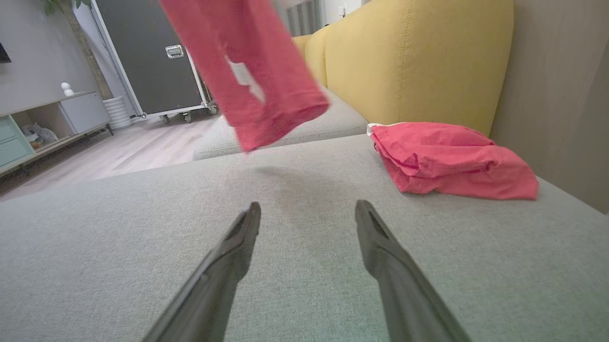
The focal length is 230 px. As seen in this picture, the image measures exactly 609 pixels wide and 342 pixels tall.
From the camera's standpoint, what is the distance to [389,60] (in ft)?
1.917

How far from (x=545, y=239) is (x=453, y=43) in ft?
1.660

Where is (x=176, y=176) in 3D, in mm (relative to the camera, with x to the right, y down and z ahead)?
(-220, -23, 400)

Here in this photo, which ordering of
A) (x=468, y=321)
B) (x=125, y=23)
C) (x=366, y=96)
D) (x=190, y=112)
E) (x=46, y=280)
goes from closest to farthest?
1. (x=468, y=321)
2. (x=46, y=280)
3. (x=366, y=96)
4. (x=125, y=23)
5. (x=190, y=112)

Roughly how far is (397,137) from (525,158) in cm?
49.8

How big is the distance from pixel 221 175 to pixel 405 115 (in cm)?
49.6

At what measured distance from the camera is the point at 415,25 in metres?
0.514

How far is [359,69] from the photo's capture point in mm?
805

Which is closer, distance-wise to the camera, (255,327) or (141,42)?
(255,327)

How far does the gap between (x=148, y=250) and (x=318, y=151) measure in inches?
11.55

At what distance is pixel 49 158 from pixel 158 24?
5.493ft

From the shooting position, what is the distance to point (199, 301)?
6.2cm

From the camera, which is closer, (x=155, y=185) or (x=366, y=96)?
(x=155, y=185)

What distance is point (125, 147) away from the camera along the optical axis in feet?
6.782

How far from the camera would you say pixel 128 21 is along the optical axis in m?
2.054

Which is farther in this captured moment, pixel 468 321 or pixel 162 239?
pixel 162 239

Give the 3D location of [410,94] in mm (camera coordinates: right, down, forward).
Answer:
(265, -240, 586)

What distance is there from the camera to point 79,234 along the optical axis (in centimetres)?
28.6

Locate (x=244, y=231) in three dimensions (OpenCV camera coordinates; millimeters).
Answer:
(-23, 16, 89)

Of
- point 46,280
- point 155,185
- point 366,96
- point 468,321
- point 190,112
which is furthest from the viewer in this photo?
point 190,112

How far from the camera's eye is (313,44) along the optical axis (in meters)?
1.817

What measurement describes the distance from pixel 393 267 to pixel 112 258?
293 mm

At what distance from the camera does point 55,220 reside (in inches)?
12.90
